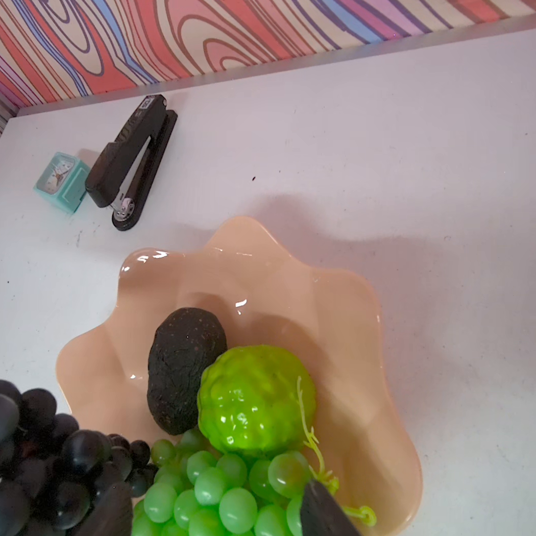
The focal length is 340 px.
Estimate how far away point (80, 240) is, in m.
0.423
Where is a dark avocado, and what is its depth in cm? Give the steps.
Pixel: (189, 345)
Opposite edges: (158, 424), (203, 310)
Apparent span = sqrt((203 - 158)^2 + (424 - 310)^2) = 123 px
Actual span: about 8.4 cm
Depth = focal length * actual span / apparent span = 340 * 8.4 / 123 = 23.2 cm
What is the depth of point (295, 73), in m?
0.361
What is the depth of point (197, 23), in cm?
39.9
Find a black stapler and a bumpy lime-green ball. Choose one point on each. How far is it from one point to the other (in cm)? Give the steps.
Black stapler: at (124, 169), depth: about 36.8 cm
Bumpy lime-green ball: at (250, 422), depth: about 19.1 cm
Offset across the image: about 22.9 cm
Depth offset = 36.8 - 19.1 = 17.7 cm
Distance = sqrt(offset across the image^2 + depth offset^2) = sqrt(22.9^2 + 17.7^2) = 28.9 cm
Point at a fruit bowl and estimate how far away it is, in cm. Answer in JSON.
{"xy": [291, 305], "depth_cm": 24.5}
